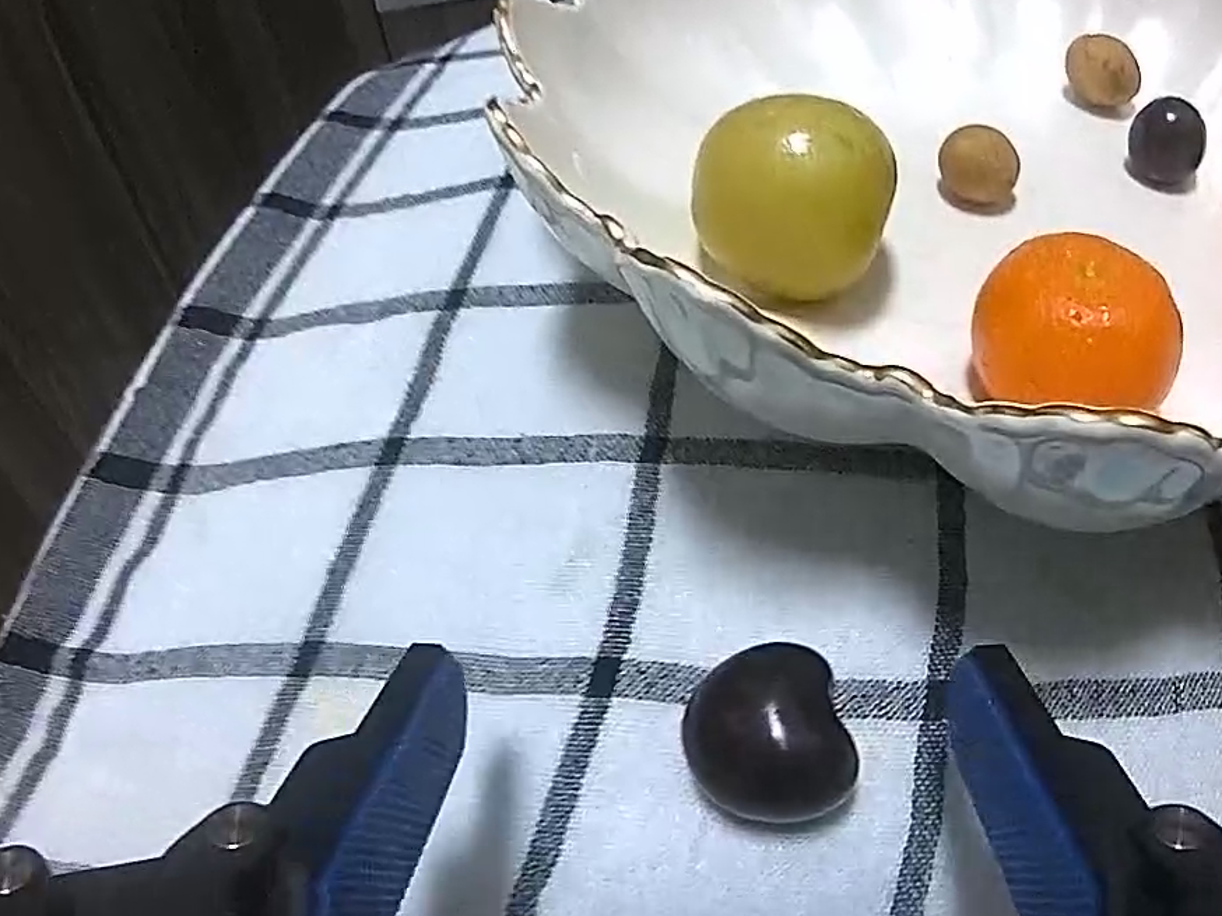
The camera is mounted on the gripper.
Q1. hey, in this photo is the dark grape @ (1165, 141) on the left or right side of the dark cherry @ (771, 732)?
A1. right

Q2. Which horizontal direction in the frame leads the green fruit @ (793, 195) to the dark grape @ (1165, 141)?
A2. right

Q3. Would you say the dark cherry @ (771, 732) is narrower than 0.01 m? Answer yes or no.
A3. no

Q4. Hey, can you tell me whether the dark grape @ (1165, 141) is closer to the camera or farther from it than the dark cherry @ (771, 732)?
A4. farther

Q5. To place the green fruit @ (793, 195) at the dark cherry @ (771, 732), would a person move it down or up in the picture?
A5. down

